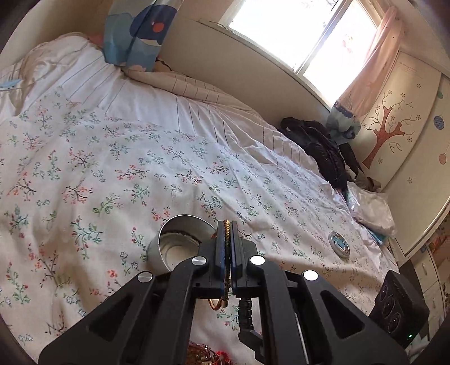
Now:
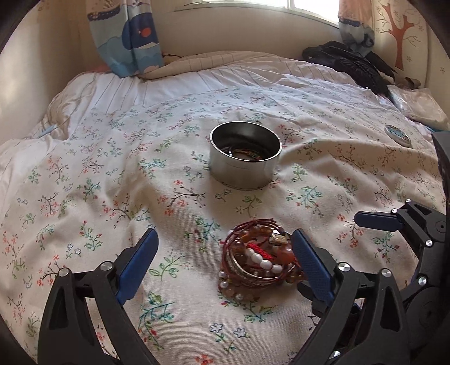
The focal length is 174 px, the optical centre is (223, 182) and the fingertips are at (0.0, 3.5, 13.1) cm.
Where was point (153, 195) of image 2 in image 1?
[85, 281]
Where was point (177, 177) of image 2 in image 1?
[112, 265]
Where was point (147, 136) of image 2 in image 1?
[91, 175]
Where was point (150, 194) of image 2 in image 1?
[81, 276]
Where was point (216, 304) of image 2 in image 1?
out of view
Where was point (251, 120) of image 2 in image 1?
[206, 206]
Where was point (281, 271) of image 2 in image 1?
out of view
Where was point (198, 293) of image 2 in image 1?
out of view
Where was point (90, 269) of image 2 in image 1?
out of view
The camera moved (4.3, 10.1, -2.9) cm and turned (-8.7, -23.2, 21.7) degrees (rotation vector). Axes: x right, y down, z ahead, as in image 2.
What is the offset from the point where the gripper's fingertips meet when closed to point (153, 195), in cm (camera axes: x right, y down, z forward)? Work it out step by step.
Same point in image 1: (85, 281)
Lens distortion: too large to triangulate
Estimated depth ≈ 19.8 cm
Right of the camera ≈ -8.4 cm
Down from the camera ≈ 1.5 cm
Offset = (right, down, depth) - fingertips = (-8.4, 1.5, 19.8) - (0.0, 3.5, 13.1) = (-8.4, -2.0, 6.7) cm
Would closing now pinch that exact spot? no
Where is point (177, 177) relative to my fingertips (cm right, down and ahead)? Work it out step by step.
Same point in image 1: (112, 265)
Lens distortion: too large to triangulate
Estimated depth ≈ 22.3 cm
Right of the camera = (x - centre x) · depth / focal length = (177 - 223) · 22.3 / 174 = -5.9 cm
Down from the camera = (y - centre y) · depth / focal length = (177 - 182) · 22.3 / 174 = -0.6 cm
Offset = (right, down, depth) - fingertips = (-5.9, -0.6, 22.3) - (0.0, 3.5, 13.1) = (-5.9, -4.1, 9.2) cm
Would closing now pinch that exact spot? no
